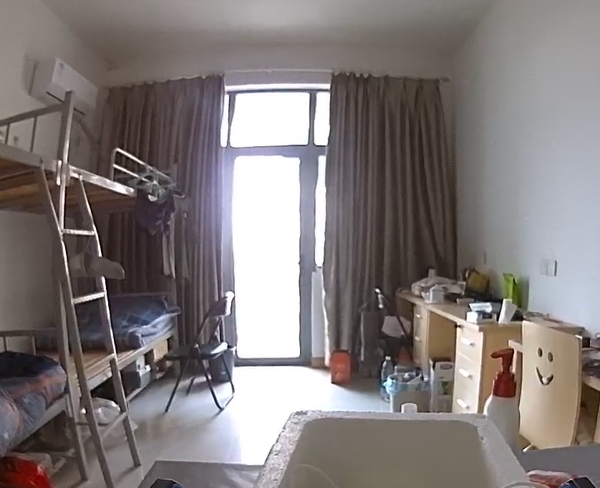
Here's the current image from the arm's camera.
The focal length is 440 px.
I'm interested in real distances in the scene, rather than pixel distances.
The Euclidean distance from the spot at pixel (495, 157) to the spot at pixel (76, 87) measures 3.3m.
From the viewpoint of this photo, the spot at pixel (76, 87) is 3.2m away.
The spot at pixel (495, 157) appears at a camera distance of 3.0m.
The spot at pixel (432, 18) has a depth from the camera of 3.3m.
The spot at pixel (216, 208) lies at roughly 3.8m from the camera.
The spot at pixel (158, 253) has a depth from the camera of 3.8m.
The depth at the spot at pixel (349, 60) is 3.9m.
